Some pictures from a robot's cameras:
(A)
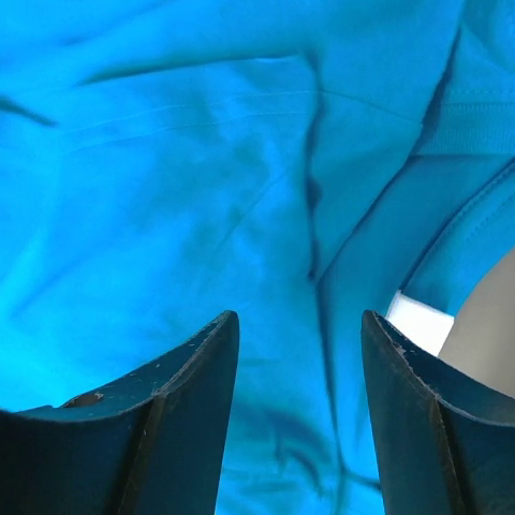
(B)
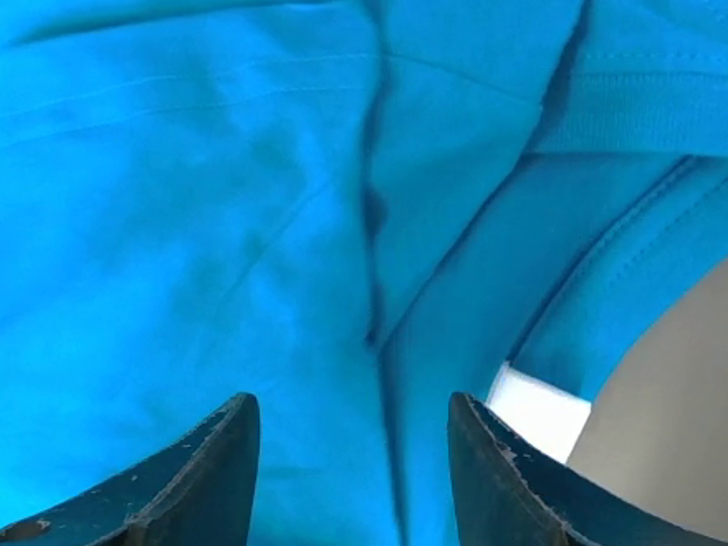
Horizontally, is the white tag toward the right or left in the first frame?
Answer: right
